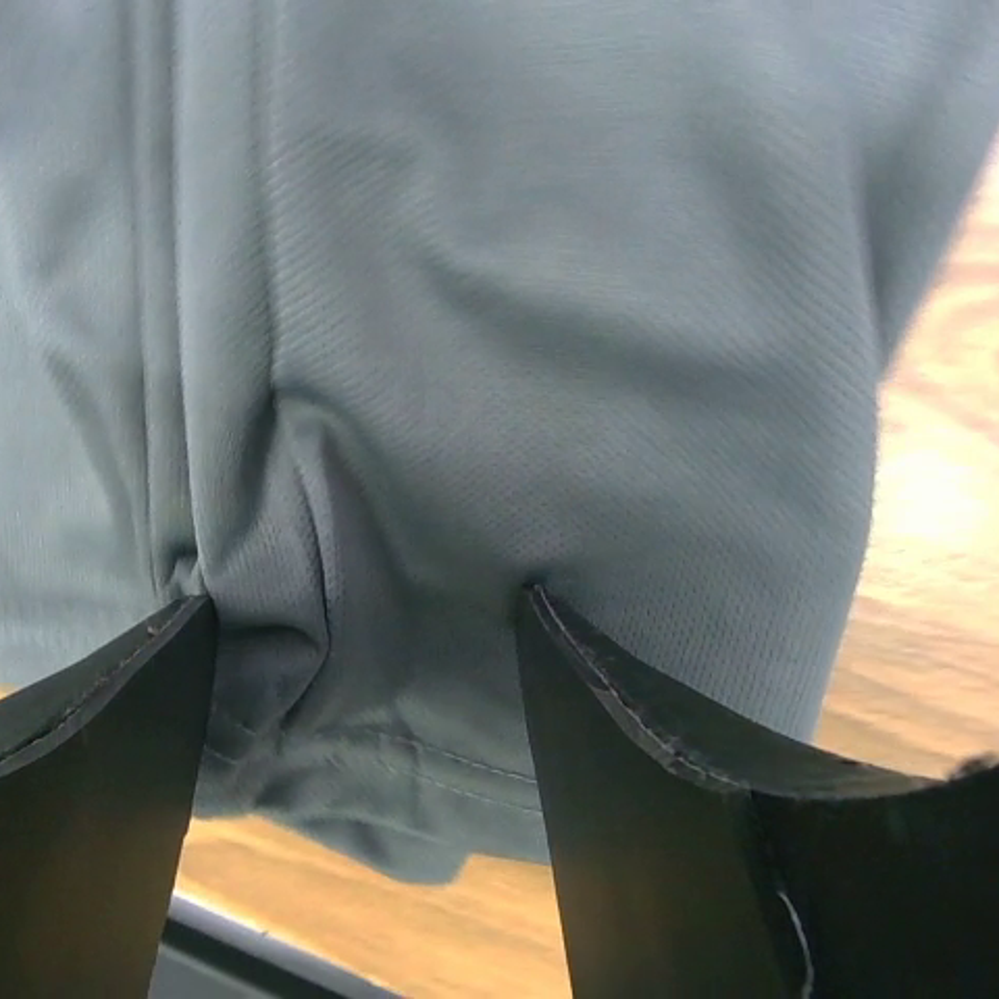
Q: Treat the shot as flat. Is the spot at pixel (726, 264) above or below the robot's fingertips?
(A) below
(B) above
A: B
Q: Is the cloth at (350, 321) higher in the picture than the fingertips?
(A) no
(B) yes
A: B
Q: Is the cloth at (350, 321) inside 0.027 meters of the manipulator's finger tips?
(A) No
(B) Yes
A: A
